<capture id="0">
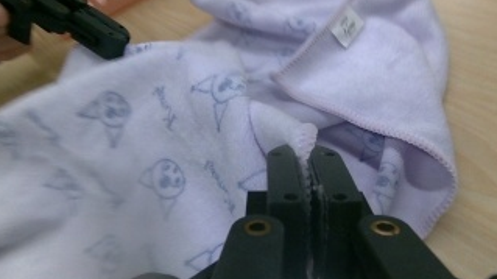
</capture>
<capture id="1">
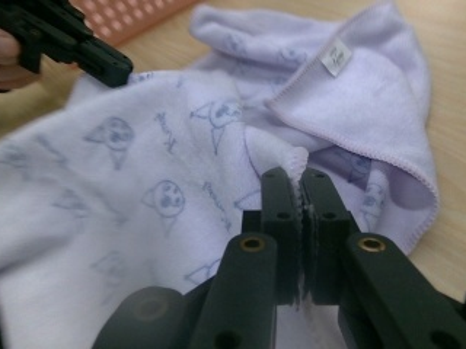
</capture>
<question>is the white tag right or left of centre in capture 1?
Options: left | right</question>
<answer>right</answer>
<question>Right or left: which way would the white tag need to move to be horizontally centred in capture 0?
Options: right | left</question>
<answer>left</answer>
